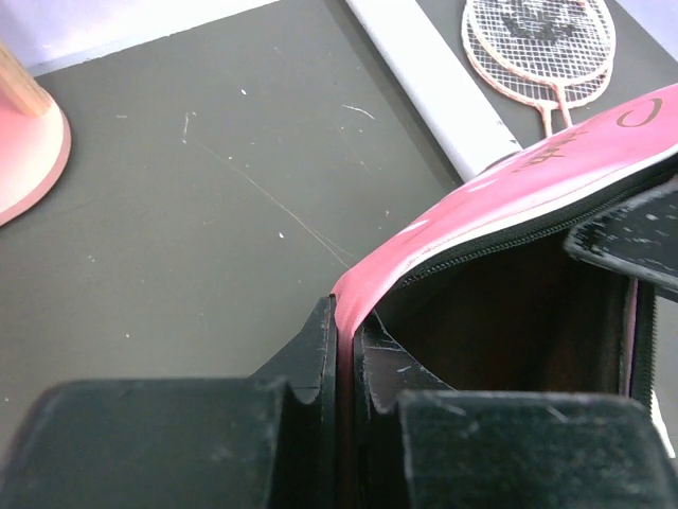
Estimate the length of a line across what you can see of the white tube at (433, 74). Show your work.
Real size ≈ 6.6 cm
Edge pixels: (407, 92), (457, 58)
Size in the image = √((457 - 407)² + (92 - 58)²) = 60 px
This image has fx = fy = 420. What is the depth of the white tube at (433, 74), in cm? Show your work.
Depth = focal length · real size / size in the image = 420 · 6.6 / 60 = 46.2 cm
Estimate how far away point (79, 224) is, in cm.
40.5
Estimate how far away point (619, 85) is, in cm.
53.6
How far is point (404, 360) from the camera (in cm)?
9.0
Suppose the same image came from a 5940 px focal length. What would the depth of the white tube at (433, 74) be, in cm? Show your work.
Depth = focal length · real size / size in the image = 5940 · 6.6 / 60 = 653.4 cm
